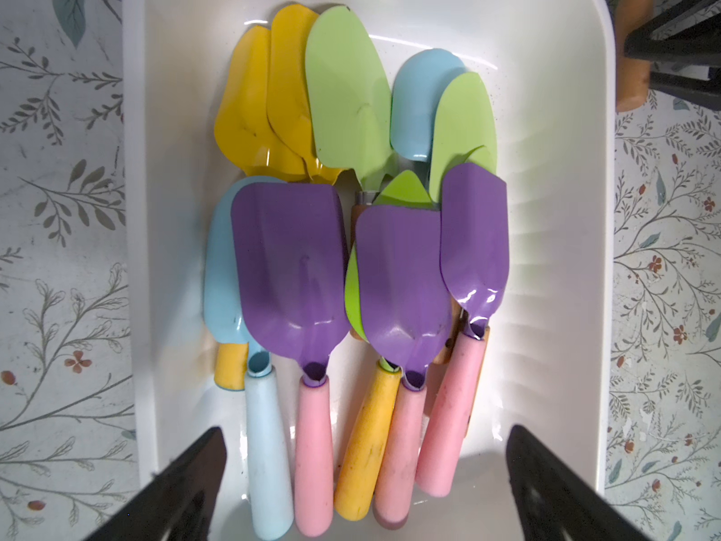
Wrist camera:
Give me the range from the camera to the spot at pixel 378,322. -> approx. 16.7 cm
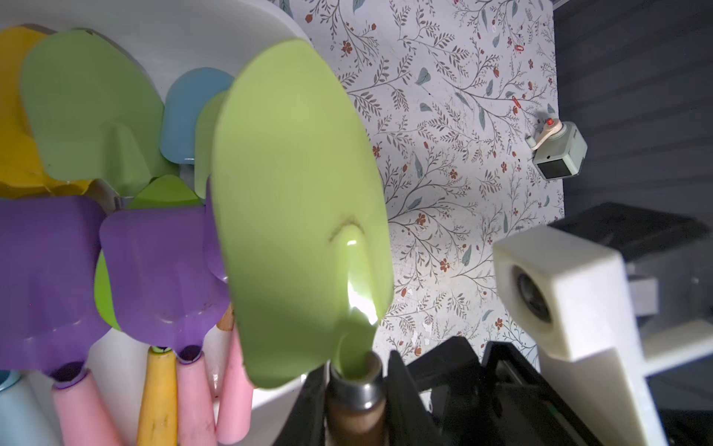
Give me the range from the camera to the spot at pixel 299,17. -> approx. 25.9 cm
